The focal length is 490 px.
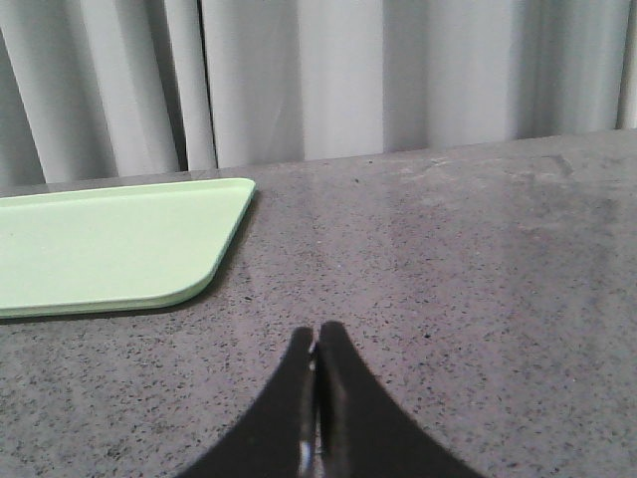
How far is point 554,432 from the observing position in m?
0.21

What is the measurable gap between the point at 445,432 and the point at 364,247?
0.19m

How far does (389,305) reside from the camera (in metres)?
0.31

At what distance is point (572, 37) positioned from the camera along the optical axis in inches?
23.94

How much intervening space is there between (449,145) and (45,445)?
1.907 ft

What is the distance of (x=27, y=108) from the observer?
66.6 centimetres

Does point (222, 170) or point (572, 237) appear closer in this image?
point (572, 237)

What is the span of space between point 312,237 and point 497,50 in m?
0.37

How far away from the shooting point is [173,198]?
0.55 meters

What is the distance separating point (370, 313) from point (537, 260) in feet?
0.43

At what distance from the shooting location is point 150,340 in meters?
0.30

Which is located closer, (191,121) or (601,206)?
(601,206)

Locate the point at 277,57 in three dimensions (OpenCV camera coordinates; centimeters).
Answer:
(-4.9, -21.9, 63.3)

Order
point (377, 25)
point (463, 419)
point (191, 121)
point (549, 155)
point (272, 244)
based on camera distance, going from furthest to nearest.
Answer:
point (191, 121)
point (377, 25)
point (549, 155)
point (272, 244)
point (463, 419)

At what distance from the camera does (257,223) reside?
464mm

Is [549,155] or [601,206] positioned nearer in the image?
[601,206]

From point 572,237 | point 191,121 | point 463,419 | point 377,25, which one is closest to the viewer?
point 463,419

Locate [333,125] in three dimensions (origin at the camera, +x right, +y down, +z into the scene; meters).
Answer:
(0.025, -0.138, 0.667)

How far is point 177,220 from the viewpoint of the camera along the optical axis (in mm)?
487

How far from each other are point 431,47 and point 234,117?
0.882 ft

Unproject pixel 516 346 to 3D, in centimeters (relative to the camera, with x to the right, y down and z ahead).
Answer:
(10.6, 6.3, 26.0)

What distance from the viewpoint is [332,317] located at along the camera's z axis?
0.30 metres

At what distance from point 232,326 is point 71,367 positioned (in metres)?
0.09
